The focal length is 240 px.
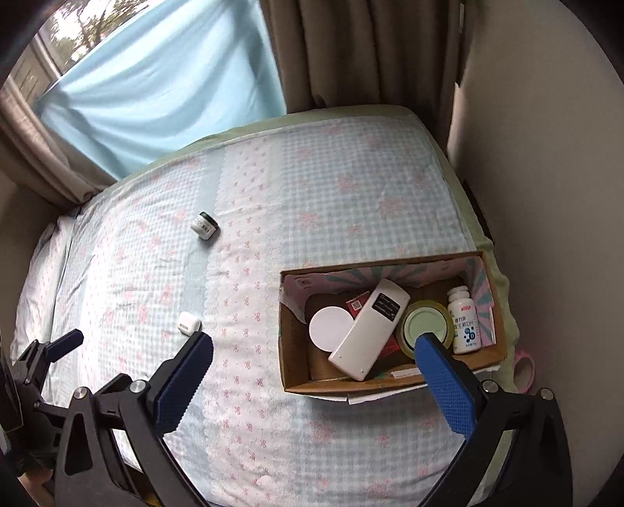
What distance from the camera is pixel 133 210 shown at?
638 millimetres

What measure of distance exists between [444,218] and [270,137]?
0.511m

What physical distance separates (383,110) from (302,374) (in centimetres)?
72.5

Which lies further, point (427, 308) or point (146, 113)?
point (146, 113)

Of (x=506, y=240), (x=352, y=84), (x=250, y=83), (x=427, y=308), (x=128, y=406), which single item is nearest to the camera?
(x=128, y=406)

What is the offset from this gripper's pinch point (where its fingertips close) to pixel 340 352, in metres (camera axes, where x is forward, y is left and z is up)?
(0.174, -0.037, -0.078)

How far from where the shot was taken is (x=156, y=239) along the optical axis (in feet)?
1.839

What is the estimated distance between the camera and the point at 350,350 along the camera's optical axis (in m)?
0.306

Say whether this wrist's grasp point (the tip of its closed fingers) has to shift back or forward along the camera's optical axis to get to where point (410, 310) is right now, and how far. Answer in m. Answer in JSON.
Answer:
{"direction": "forward", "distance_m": 0.216}

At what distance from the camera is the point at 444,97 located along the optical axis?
0.514 m

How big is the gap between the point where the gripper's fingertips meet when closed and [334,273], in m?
0.222

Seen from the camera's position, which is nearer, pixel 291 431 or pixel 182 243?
pixel 291 431

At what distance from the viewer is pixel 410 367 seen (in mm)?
317

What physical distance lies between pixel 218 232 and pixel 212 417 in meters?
0.403

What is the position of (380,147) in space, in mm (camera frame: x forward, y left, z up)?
(528, -172, 297)

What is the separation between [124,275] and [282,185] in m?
0.523

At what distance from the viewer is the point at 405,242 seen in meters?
0.428

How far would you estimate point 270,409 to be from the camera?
363mm

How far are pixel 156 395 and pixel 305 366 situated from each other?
0.327 metres

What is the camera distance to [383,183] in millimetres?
487

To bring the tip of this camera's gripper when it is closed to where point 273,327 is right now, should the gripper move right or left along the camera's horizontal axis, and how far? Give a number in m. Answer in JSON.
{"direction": "left", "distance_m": 0.070}

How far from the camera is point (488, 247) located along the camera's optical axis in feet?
1.354

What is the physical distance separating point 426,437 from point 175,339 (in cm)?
52.9

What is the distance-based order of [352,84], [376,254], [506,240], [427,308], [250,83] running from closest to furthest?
1. [427,308]
2. [376,254]
3. [506,240]
4. [352,84]
5. [250,83]

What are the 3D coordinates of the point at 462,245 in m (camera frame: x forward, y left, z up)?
(0.394, -0.289, 0.040)

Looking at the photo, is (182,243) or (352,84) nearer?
(182,243)

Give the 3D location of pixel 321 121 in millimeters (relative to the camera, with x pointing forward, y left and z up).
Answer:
(592, -26, 415)
